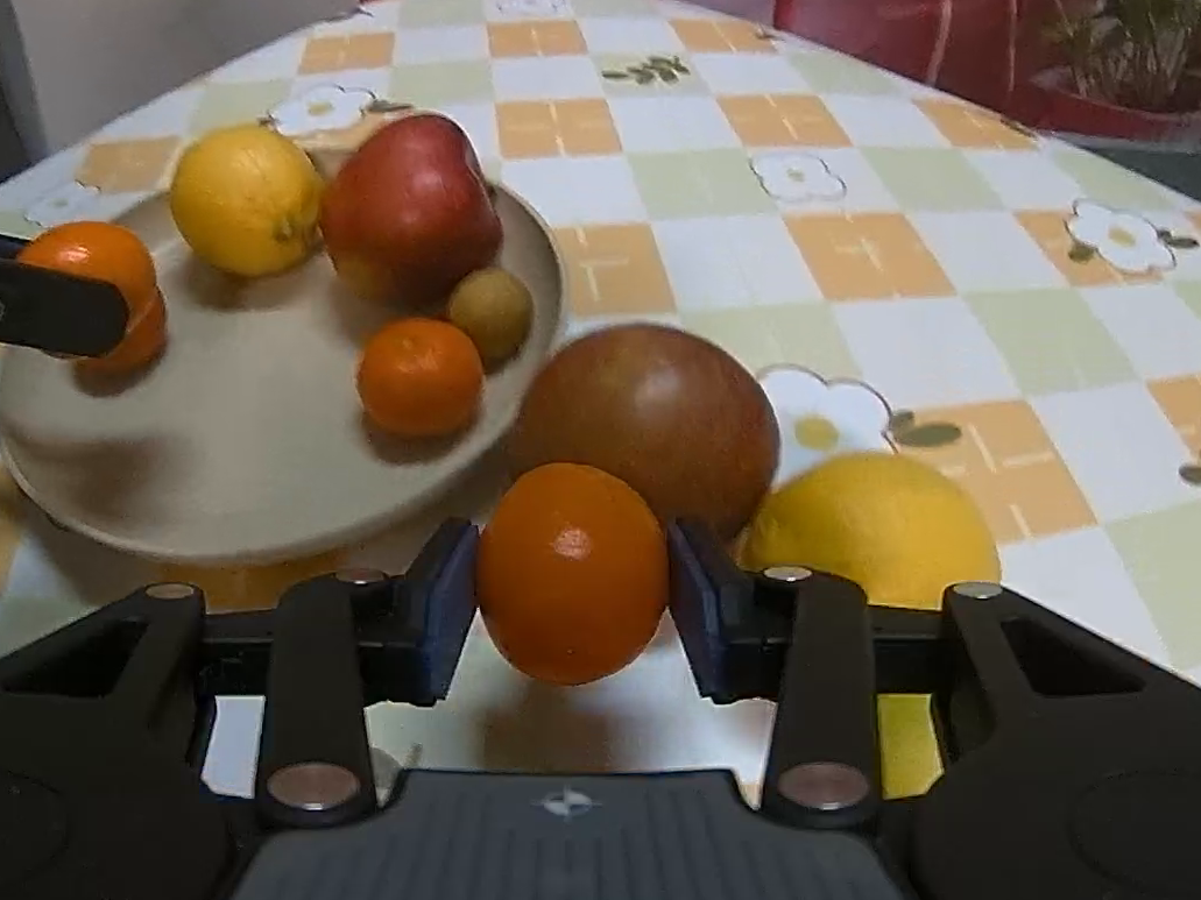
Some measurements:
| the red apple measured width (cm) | 5.5 |
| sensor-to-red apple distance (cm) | 25.7 |
